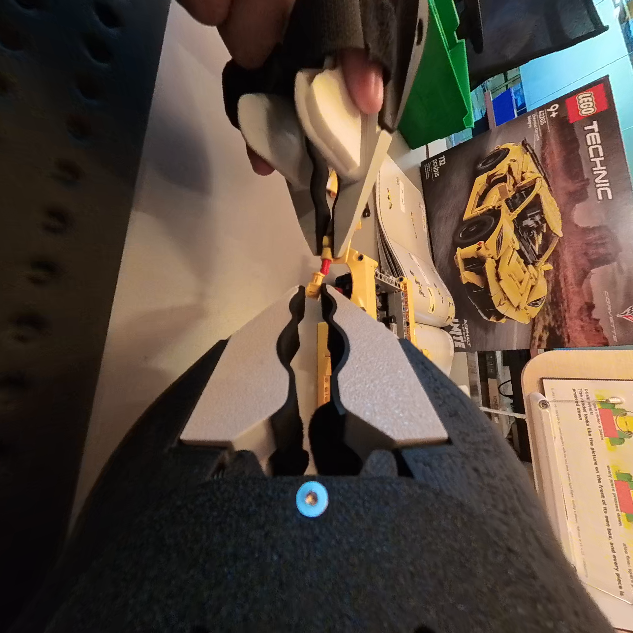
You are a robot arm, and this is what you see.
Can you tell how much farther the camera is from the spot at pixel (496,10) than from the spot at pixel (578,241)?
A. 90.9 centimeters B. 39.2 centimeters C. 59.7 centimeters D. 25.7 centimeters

C

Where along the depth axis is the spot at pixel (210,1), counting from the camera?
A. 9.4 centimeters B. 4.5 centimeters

A

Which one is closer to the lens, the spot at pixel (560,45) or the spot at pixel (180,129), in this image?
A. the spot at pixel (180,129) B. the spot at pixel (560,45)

A

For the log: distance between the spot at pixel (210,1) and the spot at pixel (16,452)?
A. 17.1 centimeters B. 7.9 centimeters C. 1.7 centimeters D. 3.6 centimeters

A

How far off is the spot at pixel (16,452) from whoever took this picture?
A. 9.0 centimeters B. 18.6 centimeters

A

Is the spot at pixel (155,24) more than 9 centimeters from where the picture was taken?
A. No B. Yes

B

